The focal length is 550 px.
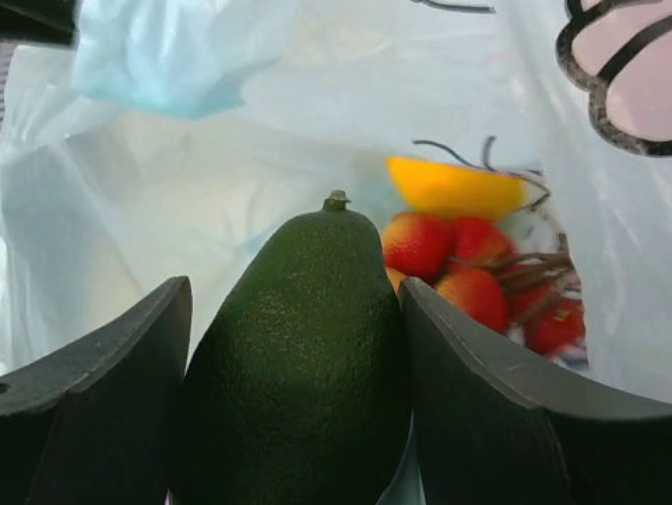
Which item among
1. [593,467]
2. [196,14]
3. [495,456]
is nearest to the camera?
[593,467]

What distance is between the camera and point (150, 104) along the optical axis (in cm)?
17.2

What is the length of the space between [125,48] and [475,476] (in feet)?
0.498

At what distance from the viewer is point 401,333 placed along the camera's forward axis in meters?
0.135

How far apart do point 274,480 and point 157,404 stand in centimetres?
2.8

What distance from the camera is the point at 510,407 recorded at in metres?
0.076

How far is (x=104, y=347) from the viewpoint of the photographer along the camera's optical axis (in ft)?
0.305

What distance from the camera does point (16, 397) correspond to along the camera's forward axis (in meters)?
0.072

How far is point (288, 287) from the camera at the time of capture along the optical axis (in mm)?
130

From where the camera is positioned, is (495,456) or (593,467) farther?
(495,456)

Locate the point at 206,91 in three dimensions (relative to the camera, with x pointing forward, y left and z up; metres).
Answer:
(0.169, 0.041, 0.051)

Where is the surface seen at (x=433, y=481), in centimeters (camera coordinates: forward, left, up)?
(11.4, -1.9, -4.5)

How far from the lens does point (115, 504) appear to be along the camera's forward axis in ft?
0.296

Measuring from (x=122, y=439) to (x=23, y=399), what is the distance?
24mm

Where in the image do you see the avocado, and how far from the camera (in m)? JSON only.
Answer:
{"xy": [294, 418], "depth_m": 0.114}

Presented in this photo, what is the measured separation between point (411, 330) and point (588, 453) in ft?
0.226

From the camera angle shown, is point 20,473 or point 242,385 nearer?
point 20,473

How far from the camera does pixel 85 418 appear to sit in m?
0.077
